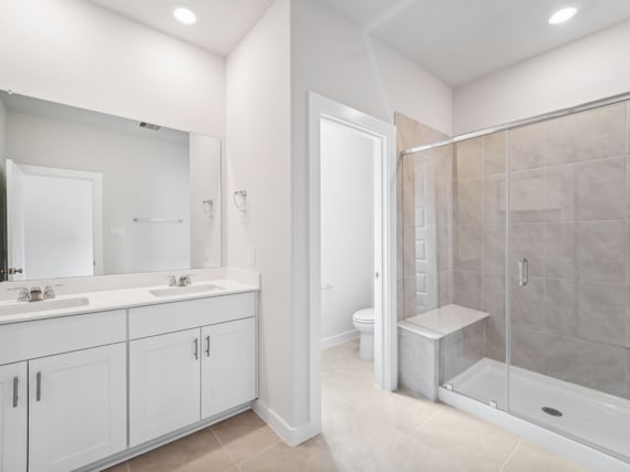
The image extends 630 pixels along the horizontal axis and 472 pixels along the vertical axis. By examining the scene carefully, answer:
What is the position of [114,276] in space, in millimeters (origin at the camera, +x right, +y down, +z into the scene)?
(-1367, 278, 1960)

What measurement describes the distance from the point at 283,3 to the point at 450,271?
238 centimetres

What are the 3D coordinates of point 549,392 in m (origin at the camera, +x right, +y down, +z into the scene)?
(1.74, 1.17, 2.22)

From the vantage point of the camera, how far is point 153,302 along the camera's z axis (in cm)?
162

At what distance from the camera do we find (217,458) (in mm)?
1608

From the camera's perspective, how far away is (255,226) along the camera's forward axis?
80.7 inches

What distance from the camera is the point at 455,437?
181cm

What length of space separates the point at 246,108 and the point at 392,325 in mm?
2013

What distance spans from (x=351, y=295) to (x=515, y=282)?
1.72 meters

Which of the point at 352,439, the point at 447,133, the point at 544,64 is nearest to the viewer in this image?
the point at 352,439

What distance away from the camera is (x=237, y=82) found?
2260 mm

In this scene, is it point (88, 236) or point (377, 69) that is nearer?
point (88, 236)

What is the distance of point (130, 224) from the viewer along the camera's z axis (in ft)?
6.76

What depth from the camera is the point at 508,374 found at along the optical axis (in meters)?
2.19

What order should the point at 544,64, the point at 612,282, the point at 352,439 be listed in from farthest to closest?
the point at 544,64
the point at 612,282
the point at 352,439

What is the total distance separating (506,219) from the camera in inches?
92.3

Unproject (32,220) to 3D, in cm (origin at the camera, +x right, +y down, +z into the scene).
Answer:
(-170, -9, 172)

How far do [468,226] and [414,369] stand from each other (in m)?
1.31

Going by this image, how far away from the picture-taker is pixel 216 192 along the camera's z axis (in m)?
2.43

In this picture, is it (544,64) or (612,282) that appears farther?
(544,64)

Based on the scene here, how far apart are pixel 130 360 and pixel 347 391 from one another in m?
1.58

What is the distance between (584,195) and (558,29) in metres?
1.24

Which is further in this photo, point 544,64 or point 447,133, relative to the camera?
point 447,133
